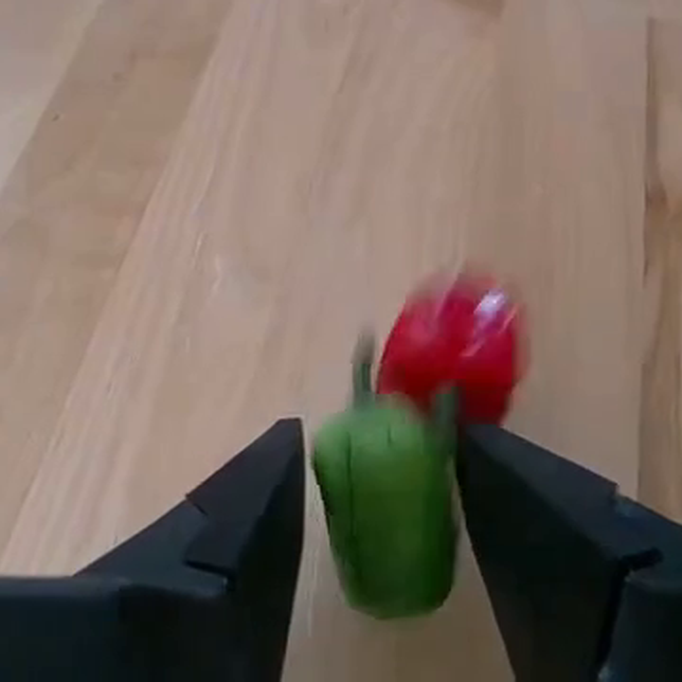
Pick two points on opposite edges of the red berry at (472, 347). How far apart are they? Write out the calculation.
Actual size: about 2.5 cm
Endpoints: (395, 325), (521, 361)
Size in pixels = sqrt((521 - 395)^2 + (361 - 325)^2) = 131 px
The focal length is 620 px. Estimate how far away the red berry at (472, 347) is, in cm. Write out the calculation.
Depth = focal length * actual size / size in pixels = 620 * 2.5 / 131 = 11.8 cm
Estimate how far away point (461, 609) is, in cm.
12.8
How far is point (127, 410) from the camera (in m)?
0.152
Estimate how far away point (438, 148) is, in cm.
18.2
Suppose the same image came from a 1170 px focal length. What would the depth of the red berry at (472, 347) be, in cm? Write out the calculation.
Depth = focal length * actual size / size in pixels = 1170 * 2.5 / 131 = 22.3 cm
